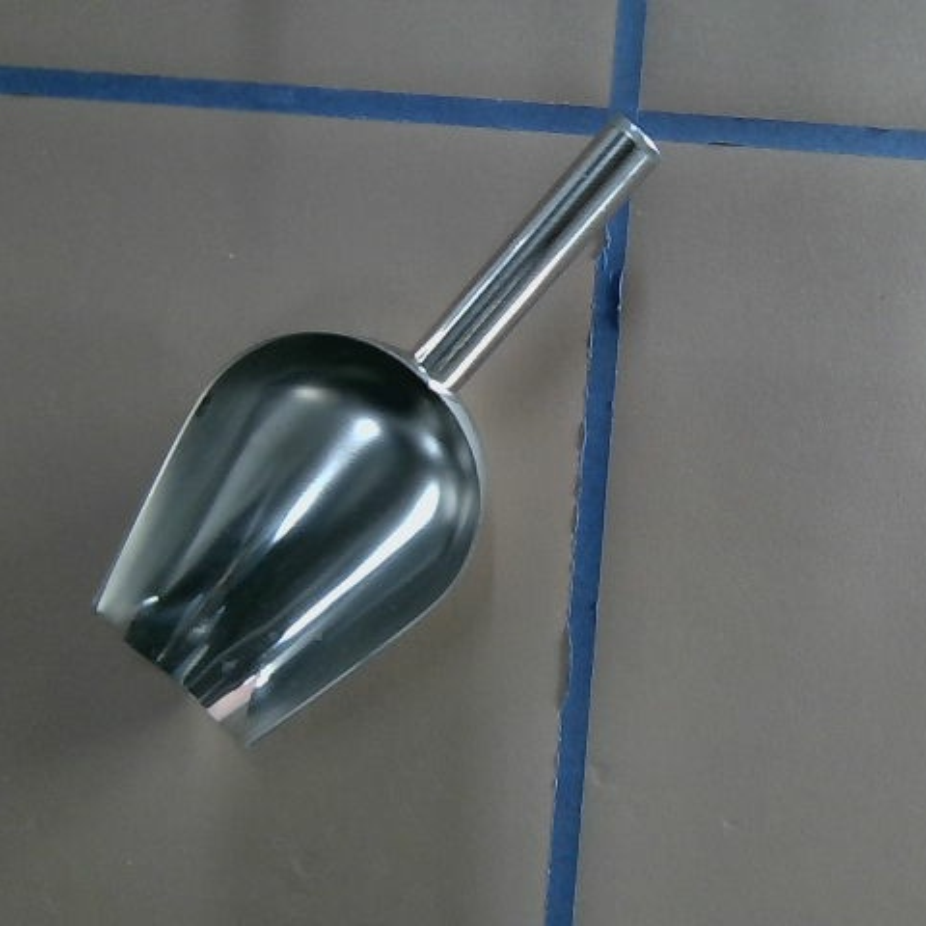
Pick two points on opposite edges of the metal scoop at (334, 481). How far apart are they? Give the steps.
Real size: about 23.0 cm
Edge pixels: (154, 662), (655, 161)
Size in pixels = sqrt((655 - 154)^2 + (662 - 161)^2) = 709 px
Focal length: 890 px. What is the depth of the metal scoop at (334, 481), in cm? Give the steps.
Distance = focal length * real size / size in pixels = 890 * 23.0 / 709 = 28.9 cm
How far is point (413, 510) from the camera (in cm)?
28.6
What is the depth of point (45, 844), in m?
0.32
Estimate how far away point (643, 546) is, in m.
0.32
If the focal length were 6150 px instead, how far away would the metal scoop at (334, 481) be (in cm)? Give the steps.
Distance = focal length * real size / size in pixels = 6150 * 23.0 / 709 = 199.5 cm
